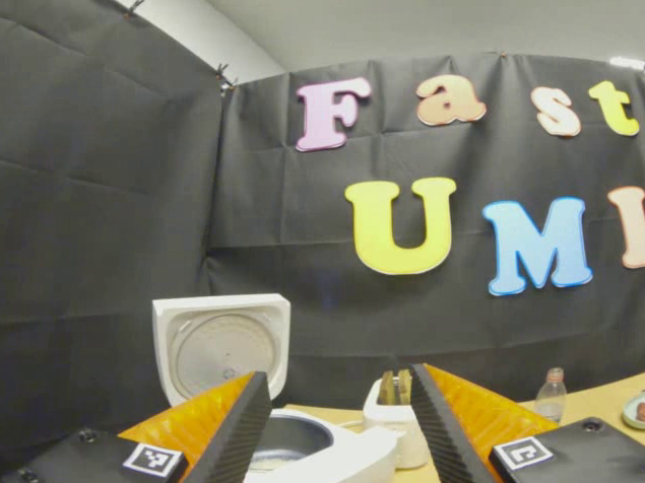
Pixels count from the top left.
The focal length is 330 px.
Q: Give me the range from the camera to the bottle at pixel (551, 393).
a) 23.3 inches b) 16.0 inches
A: b
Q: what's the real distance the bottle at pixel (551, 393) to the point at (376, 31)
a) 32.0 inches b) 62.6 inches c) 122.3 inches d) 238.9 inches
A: c
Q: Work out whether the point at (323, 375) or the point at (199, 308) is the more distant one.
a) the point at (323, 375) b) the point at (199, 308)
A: a
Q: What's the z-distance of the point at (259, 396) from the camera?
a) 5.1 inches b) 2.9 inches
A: a
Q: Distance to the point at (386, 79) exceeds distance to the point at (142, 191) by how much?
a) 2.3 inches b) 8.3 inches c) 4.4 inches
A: b
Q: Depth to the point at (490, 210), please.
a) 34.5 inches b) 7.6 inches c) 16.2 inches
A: a
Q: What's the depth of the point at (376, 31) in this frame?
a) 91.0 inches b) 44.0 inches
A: a
